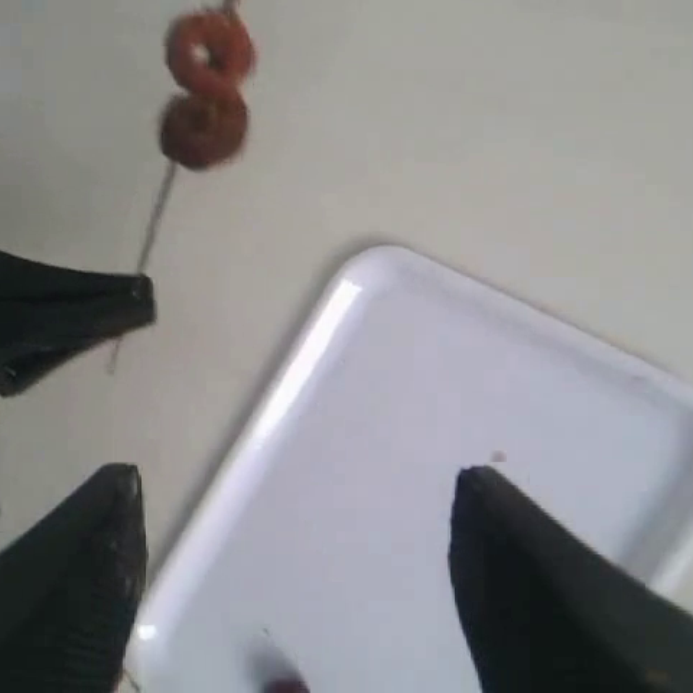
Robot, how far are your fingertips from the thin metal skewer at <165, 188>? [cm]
38.1
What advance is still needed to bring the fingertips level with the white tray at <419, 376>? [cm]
20.0
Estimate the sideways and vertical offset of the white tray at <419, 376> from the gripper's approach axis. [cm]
6.0 right / 6.9 down
